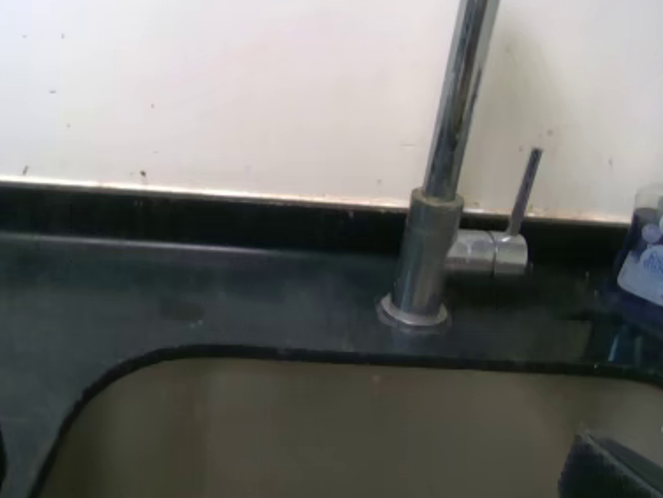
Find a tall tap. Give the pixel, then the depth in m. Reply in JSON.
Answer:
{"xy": [452, 136], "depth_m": 0.377}

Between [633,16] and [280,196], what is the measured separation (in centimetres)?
31.1

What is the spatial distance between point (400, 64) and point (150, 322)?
270 mm

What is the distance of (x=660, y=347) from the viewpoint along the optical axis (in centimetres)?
43.8

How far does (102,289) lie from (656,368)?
1.293 ft

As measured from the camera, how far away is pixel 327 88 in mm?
453

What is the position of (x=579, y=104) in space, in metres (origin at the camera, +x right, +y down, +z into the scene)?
(0.204, -0.119, 0.491)

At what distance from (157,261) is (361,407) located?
0.632 feet

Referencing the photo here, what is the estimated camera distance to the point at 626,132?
1.661ft

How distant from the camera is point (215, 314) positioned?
393 millimetres

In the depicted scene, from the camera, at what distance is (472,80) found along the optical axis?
36.7 centimetres

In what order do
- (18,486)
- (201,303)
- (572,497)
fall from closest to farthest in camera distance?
(572,497) < (18,486) < (201,303)

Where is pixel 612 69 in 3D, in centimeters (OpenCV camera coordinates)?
(22.6, -14.5, 48.1)

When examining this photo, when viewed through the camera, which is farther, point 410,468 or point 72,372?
point 410,468

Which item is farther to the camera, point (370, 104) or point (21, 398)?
point (370, 104)

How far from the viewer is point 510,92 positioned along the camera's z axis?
0.48 meters

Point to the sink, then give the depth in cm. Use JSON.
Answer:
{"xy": [336, 453], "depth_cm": 40.3}

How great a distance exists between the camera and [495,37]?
46.0 centimetres

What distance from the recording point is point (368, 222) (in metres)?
0.48
